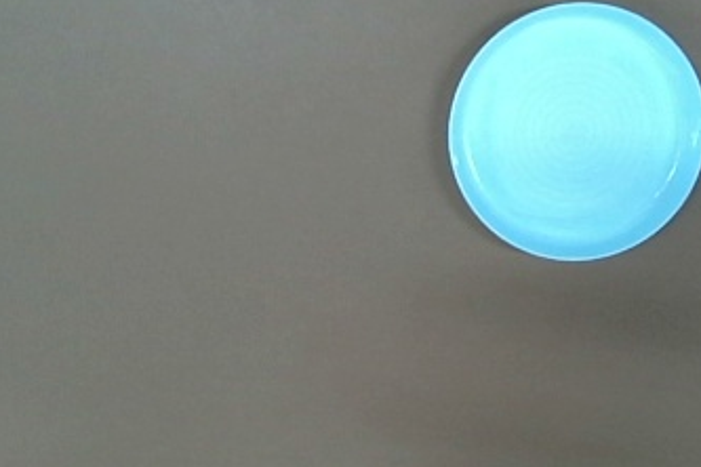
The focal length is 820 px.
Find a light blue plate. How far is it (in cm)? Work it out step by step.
Pixel: (582, 120)
Edges: (578, 3), (578, 259)
Apparent size = 259 - 3 = 256 px
Actual size: about 18.5 cm
Depth = focal length * actual size / apparent size = 820 * 18.5 / 256 = 59.3 cm
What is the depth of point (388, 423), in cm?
65.0
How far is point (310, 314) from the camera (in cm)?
63.2
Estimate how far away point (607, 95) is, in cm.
59.5
